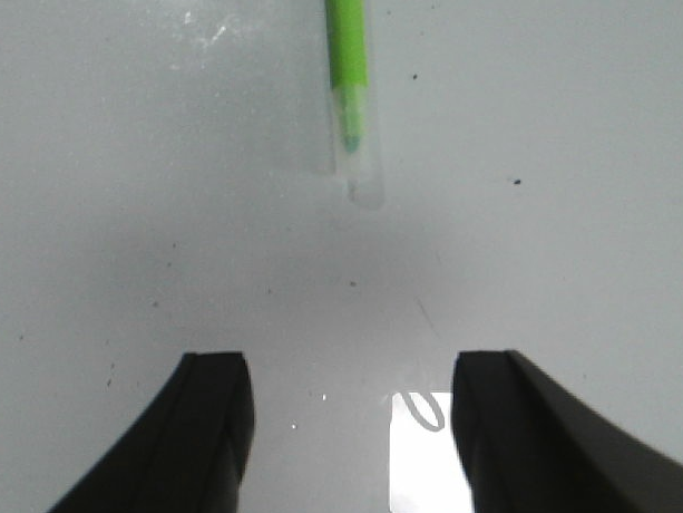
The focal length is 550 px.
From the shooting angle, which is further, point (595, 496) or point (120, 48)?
point (120, 48)

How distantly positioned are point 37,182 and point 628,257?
10.08 inches

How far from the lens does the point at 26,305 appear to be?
23.7cm

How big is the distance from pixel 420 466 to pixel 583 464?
166 millimetres

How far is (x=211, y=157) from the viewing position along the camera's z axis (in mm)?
239

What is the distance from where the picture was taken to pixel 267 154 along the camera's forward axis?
0.24 m

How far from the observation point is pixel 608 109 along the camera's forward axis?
0.24 metres

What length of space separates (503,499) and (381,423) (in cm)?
15.9

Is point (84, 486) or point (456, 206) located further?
point (456, 206)

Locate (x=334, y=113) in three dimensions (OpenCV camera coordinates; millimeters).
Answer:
(-3, -62, 238)

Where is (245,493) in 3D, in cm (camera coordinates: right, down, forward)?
(-4.0, 9.8, 23.1)

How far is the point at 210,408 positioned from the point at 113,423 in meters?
0.17

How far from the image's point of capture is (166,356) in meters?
0.23

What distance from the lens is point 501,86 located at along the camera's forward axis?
9.42 inches

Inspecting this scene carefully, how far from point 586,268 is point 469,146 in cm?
7.1

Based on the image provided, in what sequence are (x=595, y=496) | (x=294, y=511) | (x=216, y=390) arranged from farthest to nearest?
(x=294, y=511)
(x=216, y=390)
(x=595, y=496)

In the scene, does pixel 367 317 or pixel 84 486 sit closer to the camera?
pixel 84 486

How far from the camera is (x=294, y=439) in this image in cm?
23.3

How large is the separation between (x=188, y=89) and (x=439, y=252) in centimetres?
13.1

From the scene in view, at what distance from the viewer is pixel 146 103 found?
0.789 feet

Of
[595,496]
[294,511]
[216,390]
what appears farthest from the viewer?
[294,511]

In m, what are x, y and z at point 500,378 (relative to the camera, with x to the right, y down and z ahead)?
(0.029, 0.022, 0.101)

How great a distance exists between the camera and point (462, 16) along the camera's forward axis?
24.1 centimetres
